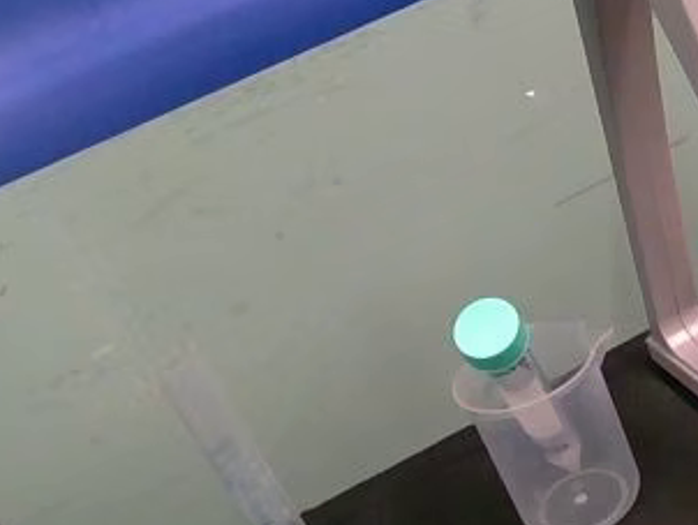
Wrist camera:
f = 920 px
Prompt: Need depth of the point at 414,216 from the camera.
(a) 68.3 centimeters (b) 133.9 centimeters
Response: (a) 68.3 centimeters

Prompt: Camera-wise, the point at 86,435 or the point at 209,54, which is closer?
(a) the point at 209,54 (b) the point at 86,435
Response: (a) the point at 209,54

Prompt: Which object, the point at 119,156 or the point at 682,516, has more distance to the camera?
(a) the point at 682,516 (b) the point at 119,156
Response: (b) the point at 119,156

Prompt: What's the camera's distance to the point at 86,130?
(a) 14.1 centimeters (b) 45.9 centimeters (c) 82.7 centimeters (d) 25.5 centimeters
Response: (d) 25.5 centimeters

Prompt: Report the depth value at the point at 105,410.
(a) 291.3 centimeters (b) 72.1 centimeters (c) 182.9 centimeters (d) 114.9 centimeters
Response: (b) 72.1 centimeters

